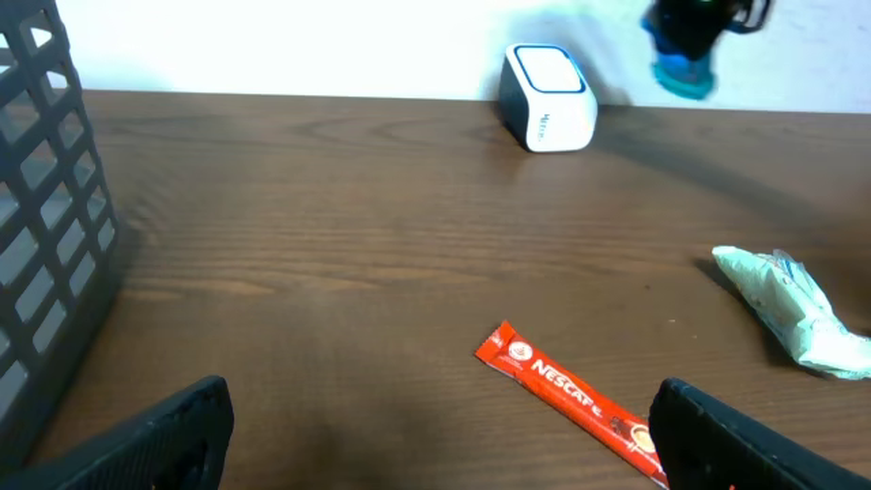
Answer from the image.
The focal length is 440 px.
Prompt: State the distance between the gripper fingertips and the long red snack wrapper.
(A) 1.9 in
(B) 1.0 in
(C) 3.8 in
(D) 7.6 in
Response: (D)

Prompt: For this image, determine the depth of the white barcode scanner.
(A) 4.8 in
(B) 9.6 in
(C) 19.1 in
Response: (C)

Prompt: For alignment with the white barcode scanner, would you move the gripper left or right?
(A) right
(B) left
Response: (A)

